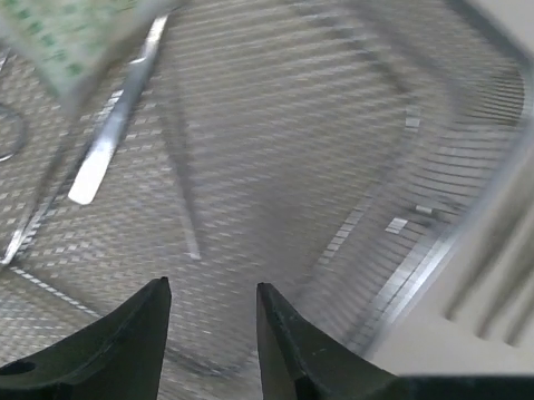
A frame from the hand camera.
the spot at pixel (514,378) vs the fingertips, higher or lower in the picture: lower
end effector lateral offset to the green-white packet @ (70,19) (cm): left by 6.9
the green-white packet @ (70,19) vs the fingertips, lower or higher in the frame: higher
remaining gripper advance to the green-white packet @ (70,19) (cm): 12.3
